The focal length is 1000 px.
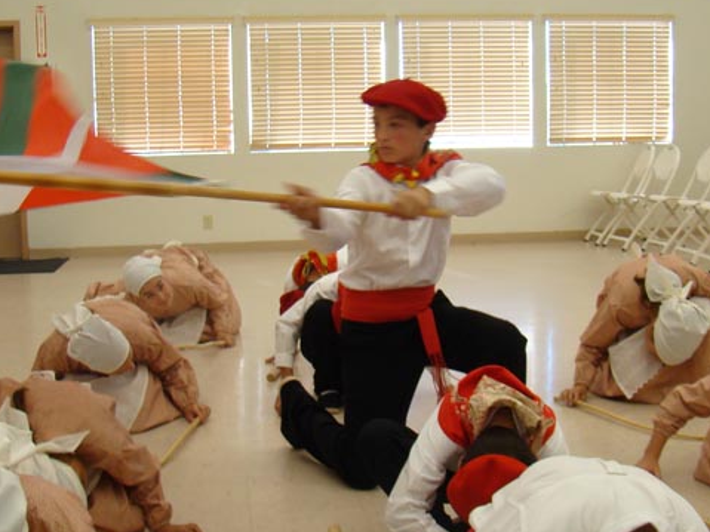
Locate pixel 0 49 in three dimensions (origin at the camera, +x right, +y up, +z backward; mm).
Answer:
(-3214, 1966, -9197)

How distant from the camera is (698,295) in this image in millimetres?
3850

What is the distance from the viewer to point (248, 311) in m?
6.20

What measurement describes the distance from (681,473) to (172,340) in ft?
9.39

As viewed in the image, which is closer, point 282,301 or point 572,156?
point 282,301

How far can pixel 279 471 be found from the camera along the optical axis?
10.9ft

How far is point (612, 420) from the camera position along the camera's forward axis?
3.77 metres

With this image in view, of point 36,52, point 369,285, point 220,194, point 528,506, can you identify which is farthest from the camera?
point 36,52

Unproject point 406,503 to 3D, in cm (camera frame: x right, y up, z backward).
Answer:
(11, -52, -218)

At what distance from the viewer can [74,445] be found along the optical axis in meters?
2.27

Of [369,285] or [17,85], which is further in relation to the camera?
[369,285]

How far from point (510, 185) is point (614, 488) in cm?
828

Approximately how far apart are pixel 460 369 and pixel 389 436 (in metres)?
0.53

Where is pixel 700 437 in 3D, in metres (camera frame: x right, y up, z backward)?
(1.23, -0.61, -3.52)

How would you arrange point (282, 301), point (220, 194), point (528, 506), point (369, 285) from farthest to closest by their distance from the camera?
point (282, 301) → point (369, 285) → point (220, 194) → point (528, 506)

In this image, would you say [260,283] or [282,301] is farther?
[260,283]

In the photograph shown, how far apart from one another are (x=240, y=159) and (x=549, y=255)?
302cm

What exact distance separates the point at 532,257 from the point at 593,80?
231 cm

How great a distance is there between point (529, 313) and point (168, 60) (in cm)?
492

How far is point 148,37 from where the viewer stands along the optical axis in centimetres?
928

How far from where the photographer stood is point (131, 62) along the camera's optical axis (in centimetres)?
931

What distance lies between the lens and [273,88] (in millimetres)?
9476

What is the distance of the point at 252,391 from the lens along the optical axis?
4.32 meters
